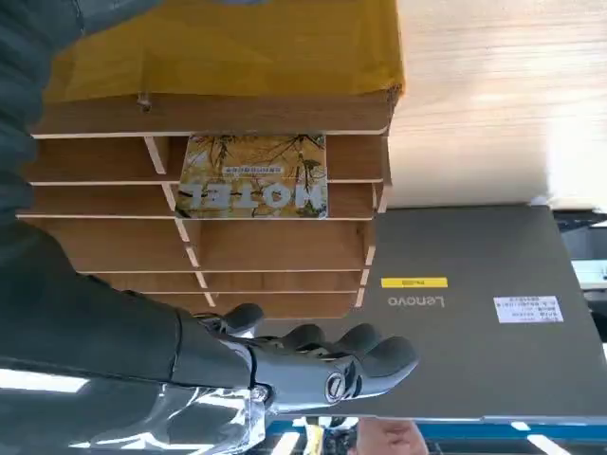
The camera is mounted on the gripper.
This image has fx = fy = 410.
How far back from the lens is the point at (x=94, y=129)? No need to be exact. Answer: 0.17 m
Find the depth of the point at (x=293, y=52). No need to be exact. Answer: 0.17 m
Find the depth of the point at (x=264, y=57). No need to be exact. Answer: 0.17 m
How far off is the point at (x=328, y=81) from whoever took this picture? No need to be exact. Answer: 0.17 m
Tell me the distance between the point at (x=94, y=129) and the point at (x=369, y=116). No need to be exact. Answer: 0.11 m
The point at (x=369, y=116) and the point at (x=149, y=249): which one is nearer to the camera? Answer: the point at (x=369, y=116)
How far is the point at (x=358, y=117) from where the picture was taken? No need to be exact. Answer: 0.17 m
How much distance lies between the point at (x=328, y=81) and the point at (x=264, y=57), point to point? No need to be exact. Answer: 0.03 m
